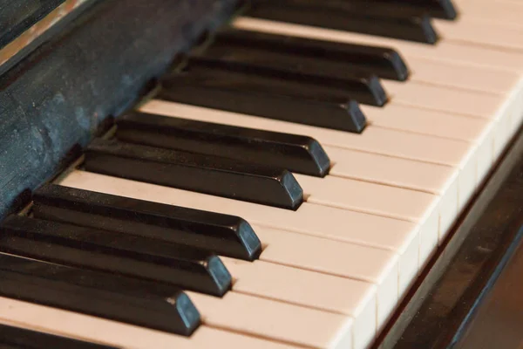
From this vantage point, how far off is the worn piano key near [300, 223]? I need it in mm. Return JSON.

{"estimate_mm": 545}

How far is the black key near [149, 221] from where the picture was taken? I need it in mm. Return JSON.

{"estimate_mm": 544}

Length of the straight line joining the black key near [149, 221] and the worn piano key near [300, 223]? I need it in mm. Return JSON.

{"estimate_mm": 59}

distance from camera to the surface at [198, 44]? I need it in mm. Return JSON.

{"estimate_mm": 696}

